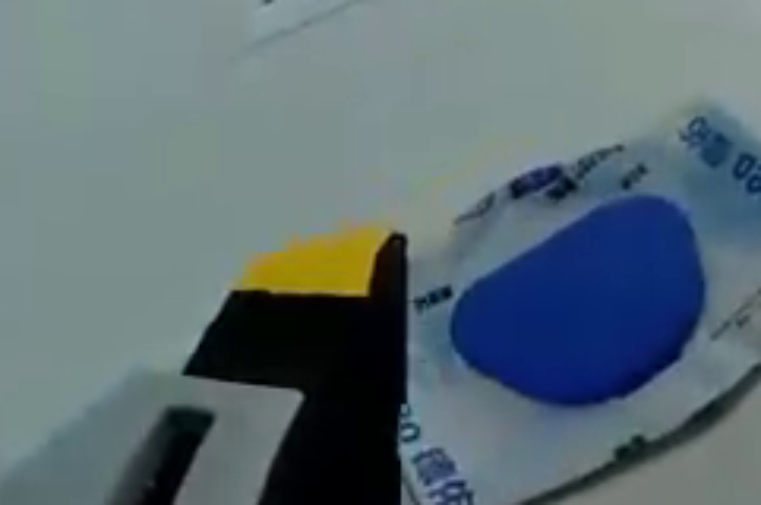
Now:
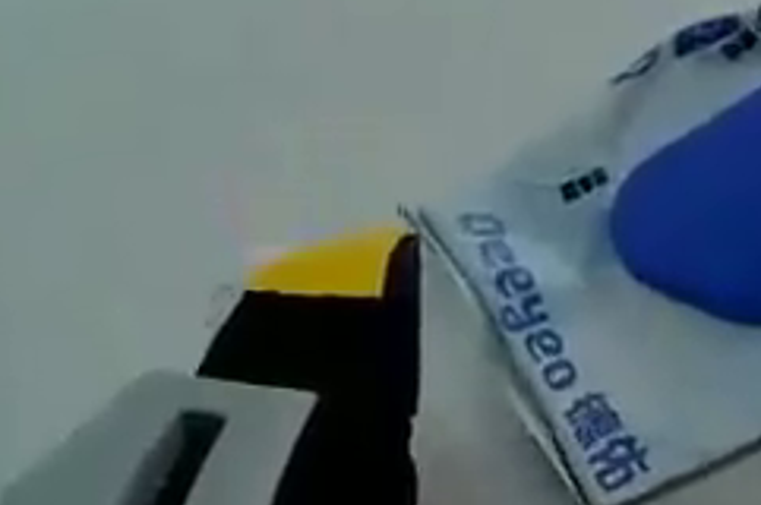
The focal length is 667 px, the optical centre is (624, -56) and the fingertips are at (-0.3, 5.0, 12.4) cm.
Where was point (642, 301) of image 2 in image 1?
[474, 382]
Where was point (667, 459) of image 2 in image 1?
[489, 498]
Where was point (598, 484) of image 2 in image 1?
out of view
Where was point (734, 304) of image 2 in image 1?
[546, 387]
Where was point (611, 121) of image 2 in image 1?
[454, 251]
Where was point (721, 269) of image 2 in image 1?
[537, 361]
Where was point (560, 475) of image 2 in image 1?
[413, 503]
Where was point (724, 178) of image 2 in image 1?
[538, 294]
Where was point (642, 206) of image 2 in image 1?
[477, 314]
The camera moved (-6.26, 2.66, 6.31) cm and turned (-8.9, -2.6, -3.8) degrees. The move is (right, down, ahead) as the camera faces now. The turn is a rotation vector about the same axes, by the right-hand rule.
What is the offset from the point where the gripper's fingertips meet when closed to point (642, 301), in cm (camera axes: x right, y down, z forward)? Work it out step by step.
Same point in image 1: (474, 382)
Lens distortion: too large to triangulate
Estimated depth: about 17.2 cm
Right of the camera: about 0.5 cm
Down from the camera: about 10.3 cm
From the fingertips = (right, down, depth) - fingertips = (0.5, 10.3, 17.2) - (-0.3, 5.0, 12.4) = (0.8, 5.3, 4.8) cm
Between the fingers? no
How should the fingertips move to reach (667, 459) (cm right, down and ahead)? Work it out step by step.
Same point in image 1: (489, 498)
Lens distortion: too large to triangulate
Estimated depth: about 13.9 cm
Right of the camera: about 1.2 cm
Down from the camera: about 13.8 cm
From the fingertips = (right, down, depth) - fingertips = (1.2, 13.8, 13.9) - (-0.3, 5.0, 12.4) = (1.5, 8.8, 1.5) cm
Between the fingers? no
